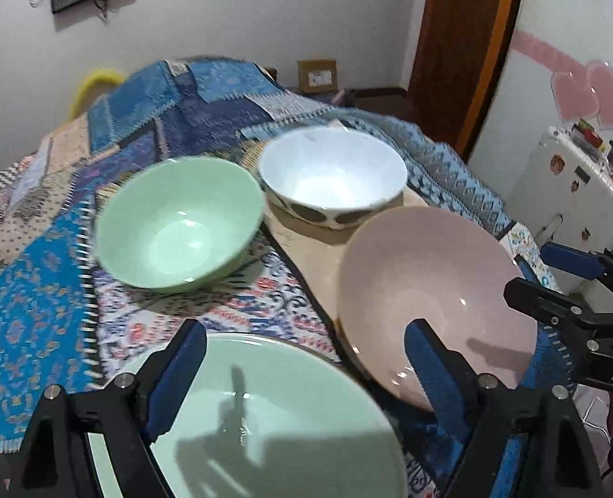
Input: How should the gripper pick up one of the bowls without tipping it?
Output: Grip the rim gently, keep it level
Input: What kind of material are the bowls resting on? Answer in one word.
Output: Fabric
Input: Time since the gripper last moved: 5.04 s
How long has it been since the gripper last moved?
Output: It has been 5.04 seconds since the gripper last moved.
Input: Camera-to-whole green plate at (276,447) range, in millimetres?
Output: ~135 mm
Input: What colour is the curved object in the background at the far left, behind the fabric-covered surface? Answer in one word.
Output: Yellow
